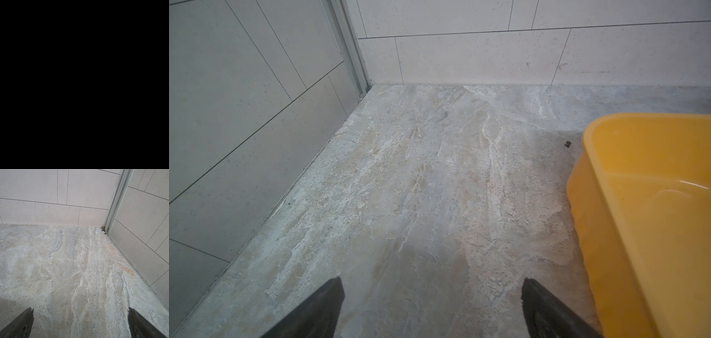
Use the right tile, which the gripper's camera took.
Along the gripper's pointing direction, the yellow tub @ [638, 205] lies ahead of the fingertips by 8.4 cm.
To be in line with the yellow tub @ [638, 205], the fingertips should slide 19.6 cm to the right.
